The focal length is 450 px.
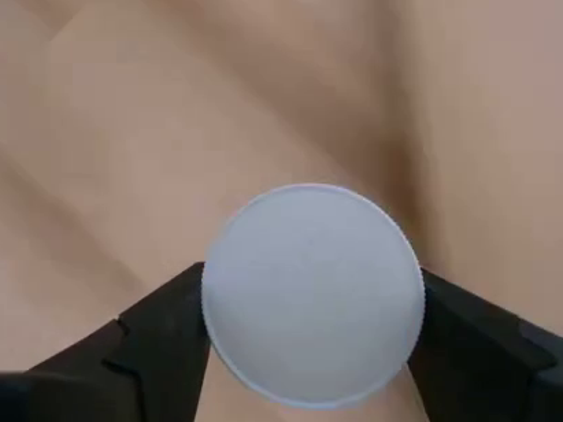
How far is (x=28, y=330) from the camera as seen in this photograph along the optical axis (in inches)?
8.67

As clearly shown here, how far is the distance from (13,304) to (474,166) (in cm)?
22.9

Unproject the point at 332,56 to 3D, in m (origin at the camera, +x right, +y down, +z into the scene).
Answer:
(0.027, -0.082, 0.235)

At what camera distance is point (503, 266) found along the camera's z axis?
17.3 cm

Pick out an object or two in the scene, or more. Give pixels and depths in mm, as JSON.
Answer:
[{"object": "bottle", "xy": [313, 293], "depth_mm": 90}]

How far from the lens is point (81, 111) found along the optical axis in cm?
23.6

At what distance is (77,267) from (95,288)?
1.4 centimetres

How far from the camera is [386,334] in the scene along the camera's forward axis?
0.088 metres

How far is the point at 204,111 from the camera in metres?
0.233

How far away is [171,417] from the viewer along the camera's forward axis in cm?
7.2

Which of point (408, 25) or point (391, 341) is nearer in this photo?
point (391, 341)

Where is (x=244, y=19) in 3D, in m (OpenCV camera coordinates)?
(-0.020, -0.105, 0.240)

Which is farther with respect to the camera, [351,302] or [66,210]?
[66,210]

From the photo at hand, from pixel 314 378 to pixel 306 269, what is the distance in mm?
21

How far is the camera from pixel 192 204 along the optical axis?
0.744 ft

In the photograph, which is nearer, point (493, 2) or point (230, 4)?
point (493, 2)

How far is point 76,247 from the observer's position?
225 mm

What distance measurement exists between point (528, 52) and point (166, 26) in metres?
0.179
